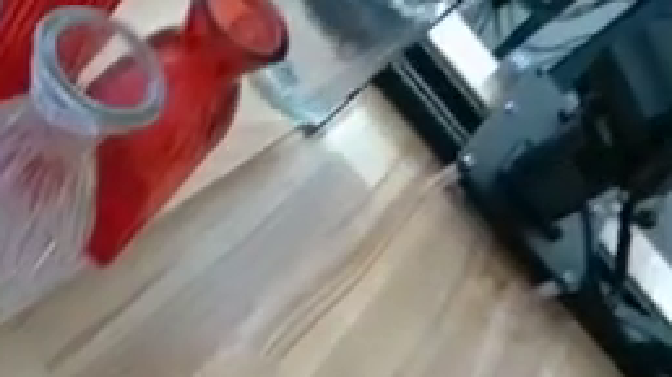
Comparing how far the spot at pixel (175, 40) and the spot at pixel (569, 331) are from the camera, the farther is the spot at pixel (569, 331).
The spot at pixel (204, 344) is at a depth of 39.3 centimetres.
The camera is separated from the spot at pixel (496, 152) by 62.9 centimetres.
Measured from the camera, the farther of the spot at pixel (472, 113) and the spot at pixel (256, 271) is the spot at pixel (472, 113).
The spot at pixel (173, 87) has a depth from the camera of 27.9 centimetres.
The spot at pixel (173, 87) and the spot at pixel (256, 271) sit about 18.1 centimetres from each other.
